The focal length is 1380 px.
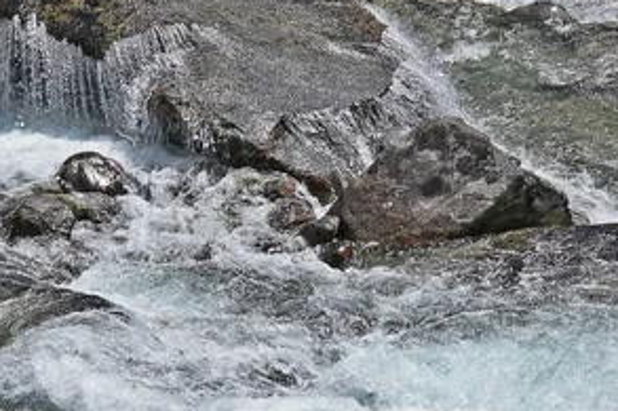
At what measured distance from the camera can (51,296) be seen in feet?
35.3

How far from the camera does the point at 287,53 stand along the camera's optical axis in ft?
51.1

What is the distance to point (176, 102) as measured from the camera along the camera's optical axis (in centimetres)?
1410

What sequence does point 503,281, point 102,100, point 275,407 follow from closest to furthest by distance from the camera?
point 275,407, point 503,281, point 102,100

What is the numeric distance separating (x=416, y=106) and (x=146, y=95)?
3066 mm

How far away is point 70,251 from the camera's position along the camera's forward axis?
12.2 meters

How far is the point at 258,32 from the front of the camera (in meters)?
15.9

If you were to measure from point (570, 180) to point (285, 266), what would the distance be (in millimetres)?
3836

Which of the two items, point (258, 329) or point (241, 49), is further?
point (241, 49)

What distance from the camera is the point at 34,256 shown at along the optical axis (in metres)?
12.1

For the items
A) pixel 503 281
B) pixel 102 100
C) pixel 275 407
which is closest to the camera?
pixel 275 407

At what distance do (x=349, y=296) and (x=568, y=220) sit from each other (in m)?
2.44

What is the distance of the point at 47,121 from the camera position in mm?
15009

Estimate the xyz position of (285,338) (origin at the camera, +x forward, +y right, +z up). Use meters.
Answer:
(10.75, -0.18, -1.04)

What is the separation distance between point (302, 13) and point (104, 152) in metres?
3.83

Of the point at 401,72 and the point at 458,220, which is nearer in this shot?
the point at 458,220

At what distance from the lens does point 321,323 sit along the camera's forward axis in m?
11.0

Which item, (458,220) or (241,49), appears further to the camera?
(241,49)

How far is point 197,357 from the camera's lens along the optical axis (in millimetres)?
10321

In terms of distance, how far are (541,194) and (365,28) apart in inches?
198

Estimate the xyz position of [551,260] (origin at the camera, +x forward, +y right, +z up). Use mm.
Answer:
(11762, 2046, -467)

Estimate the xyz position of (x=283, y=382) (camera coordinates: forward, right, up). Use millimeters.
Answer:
(10070, -185, -1302)

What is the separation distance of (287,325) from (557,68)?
8.14m
